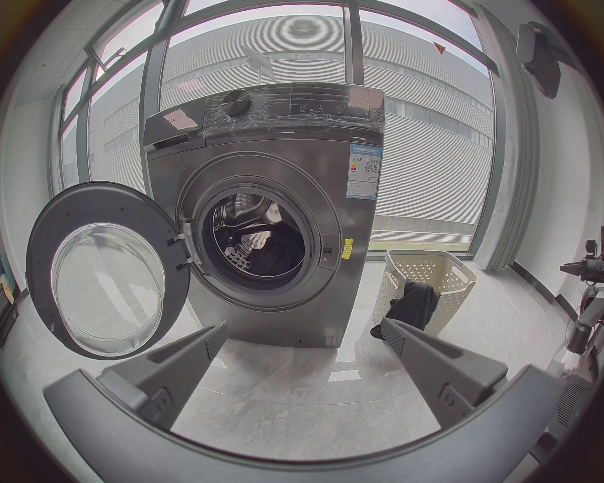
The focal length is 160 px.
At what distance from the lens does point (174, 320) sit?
38.2cm

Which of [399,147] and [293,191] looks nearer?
[293,191]

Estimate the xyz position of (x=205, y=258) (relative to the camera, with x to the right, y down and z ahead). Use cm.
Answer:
(-28.0, 5.1, 43.2)

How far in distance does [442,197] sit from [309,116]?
1.388m

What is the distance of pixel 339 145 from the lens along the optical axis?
28.5cm

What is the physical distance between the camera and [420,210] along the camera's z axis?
1110 mm

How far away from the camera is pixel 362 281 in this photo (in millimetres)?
1003

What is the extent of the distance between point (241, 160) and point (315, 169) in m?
0.158

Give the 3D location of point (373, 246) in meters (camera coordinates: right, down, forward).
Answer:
(0.585, 0.040, 1.260)

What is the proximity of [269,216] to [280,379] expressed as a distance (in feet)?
1.919

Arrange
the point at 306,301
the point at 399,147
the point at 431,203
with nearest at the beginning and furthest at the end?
the point at 306,301 < the point at 399,147 < the point at 431,203

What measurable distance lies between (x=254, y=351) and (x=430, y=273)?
0.898 metres

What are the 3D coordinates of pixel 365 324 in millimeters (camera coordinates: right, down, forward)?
(305, 400, 706)

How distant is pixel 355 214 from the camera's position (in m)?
0.345

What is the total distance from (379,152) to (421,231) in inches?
48.97

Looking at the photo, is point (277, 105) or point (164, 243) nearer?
point (277, 105)

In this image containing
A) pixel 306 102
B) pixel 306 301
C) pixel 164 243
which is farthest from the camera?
pixel 306 301

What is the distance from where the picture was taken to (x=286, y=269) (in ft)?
1.761

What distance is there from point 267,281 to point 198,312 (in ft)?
1.082

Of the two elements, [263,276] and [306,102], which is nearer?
[306,102]

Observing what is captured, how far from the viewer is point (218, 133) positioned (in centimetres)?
28.1

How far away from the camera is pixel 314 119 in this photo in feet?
0.851

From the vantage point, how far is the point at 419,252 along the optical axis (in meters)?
0.655
